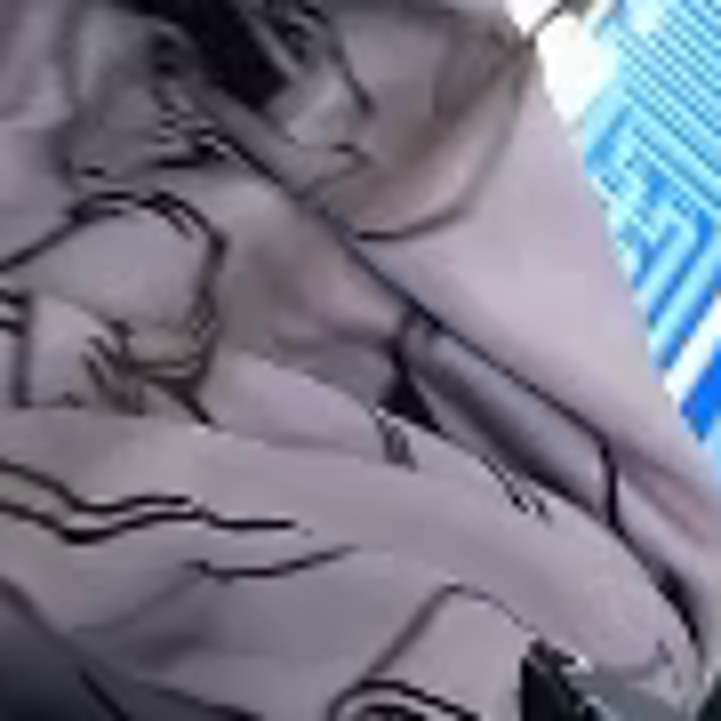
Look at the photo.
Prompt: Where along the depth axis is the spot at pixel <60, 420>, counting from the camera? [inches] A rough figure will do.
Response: 11in

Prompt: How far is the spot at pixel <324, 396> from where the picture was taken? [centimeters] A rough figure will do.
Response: 31cm

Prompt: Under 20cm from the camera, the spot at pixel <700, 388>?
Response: no

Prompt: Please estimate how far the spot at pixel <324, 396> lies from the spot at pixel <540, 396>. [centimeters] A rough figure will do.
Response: 4cm

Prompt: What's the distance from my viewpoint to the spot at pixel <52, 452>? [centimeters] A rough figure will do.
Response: 28cm

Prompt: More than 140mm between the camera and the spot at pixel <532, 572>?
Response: yes

